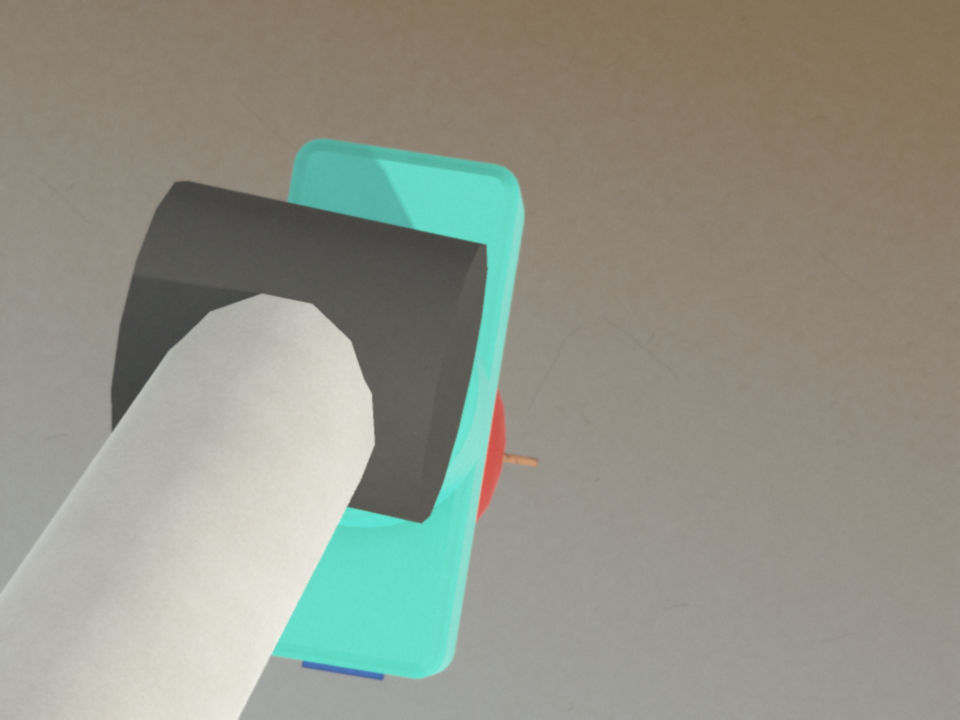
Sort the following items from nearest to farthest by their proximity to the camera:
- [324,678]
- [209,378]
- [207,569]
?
1. [207,569]
2. [209,378]
3. [324,678]

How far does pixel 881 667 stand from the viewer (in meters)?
1.10

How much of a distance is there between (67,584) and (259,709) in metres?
0.69

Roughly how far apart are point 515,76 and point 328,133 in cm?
9.6

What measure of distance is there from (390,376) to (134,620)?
96mm

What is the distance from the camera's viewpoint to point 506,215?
2.080 feet

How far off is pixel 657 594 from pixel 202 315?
0.66m

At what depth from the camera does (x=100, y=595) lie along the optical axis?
390 mm

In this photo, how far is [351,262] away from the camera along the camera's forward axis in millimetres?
478

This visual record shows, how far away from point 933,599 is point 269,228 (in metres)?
0.69

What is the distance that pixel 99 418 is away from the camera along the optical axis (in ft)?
3.78

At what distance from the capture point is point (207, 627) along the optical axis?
39.7cm

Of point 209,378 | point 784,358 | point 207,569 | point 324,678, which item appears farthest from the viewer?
point 784,358

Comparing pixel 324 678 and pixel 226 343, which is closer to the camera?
pixel 226 343

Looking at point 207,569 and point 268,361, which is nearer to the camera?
point 207,569

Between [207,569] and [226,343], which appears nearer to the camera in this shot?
[207,569]

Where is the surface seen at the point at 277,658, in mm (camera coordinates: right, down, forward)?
(-83, 123, 1088)

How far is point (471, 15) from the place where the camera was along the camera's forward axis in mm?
1290

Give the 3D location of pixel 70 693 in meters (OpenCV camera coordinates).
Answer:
(-0.057, 0.047, 0.369)

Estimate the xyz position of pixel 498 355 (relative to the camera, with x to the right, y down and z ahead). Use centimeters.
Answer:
(0.5, -0.1, 65.4)

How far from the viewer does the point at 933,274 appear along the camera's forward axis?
121.1 centimetres

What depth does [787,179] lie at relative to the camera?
123.9cm

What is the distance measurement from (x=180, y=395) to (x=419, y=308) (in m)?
0.05
